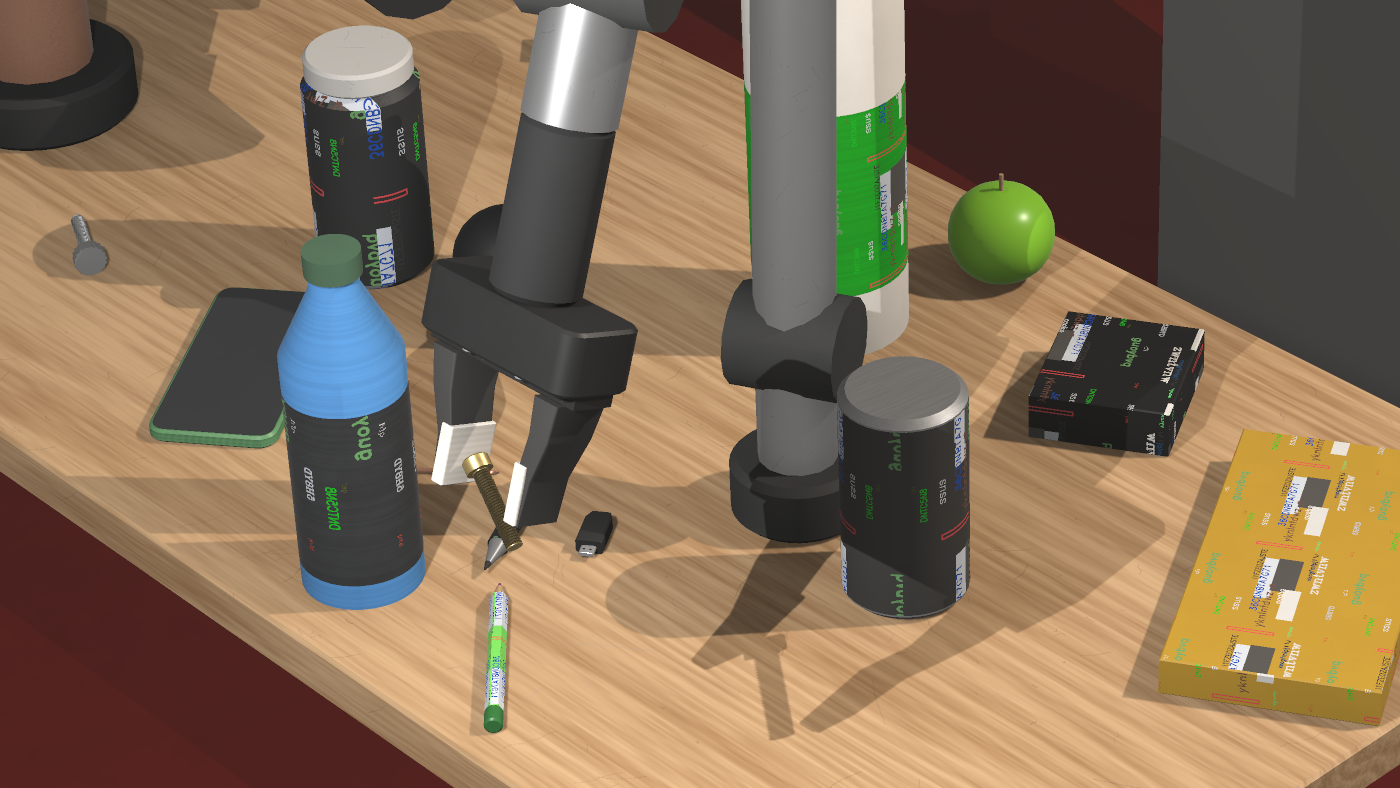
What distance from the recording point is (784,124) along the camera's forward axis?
2.152 m

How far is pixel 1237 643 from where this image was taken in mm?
2144

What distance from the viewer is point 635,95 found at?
8.768 feet

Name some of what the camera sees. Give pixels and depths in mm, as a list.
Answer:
- plug [594, 533]: 2267 mm
- box [1117, 383]: 2331 mm

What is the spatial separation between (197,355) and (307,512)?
24.6cm

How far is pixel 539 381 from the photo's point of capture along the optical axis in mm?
1822

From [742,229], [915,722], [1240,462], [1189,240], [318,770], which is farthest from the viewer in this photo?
[1189,240]

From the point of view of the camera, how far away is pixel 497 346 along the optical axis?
183.9cm

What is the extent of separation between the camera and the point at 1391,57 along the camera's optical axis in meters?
3.776

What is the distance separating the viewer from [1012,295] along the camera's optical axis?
246.2cm

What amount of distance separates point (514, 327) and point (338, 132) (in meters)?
0.627

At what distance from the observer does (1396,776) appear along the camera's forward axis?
351.6 cm

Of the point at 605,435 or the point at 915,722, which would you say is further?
the point at 605,435

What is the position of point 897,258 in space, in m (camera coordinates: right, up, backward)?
(0.109, 0.075, -2.401)

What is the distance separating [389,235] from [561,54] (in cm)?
68.4

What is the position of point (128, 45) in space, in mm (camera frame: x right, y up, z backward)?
(-354, 216, -2683)

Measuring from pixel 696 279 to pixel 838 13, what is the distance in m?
0.249

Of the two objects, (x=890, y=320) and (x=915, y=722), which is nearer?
(x=915, y=722)
